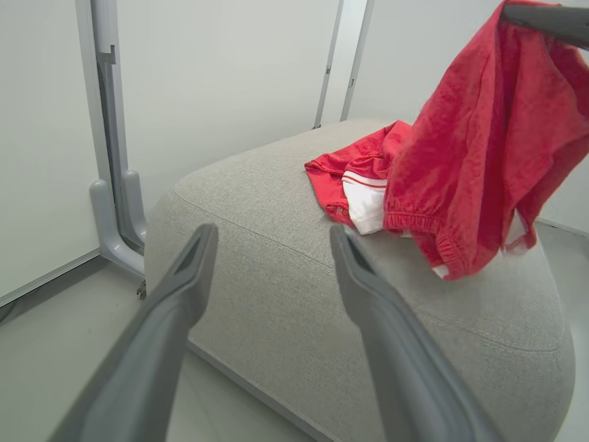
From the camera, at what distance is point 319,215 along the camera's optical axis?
1.234ft

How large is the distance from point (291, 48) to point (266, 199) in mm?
897

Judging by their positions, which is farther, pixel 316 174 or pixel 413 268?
pixel 316 174

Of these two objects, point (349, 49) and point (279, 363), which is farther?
point (349, 49)

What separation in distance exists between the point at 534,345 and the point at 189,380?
0.51 meters

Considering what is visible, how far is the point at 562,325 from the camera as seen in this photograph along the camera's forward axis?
0.990 ft

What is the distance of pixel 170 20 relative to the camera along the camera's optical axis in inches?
24.24

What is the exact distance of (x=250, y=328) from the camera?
38.0 cm

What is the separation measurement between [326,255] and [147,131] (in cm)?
57.0

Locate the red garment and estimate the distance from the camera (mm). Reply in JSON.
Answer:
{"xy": [480, 153], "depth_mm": 245}

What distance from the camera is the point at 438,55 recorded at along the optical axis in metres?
1.15

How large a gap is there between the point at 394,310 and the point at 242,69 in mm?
963

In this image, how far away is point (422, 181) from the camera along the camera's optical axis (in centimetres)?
29.3

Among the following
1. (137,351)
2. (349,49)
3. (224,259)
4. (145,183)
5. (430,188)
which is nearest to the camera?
(137,351)

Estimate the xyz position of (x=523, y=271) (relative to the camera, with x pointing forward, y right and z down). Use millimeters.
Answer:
(342, 259, 57)

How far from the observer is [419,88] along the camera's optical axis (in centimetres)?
123.0

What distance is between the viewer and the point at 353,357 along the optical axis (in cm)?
31.6

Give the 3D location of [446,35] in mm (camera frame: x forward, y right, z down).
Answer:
(1106, 576, -704)
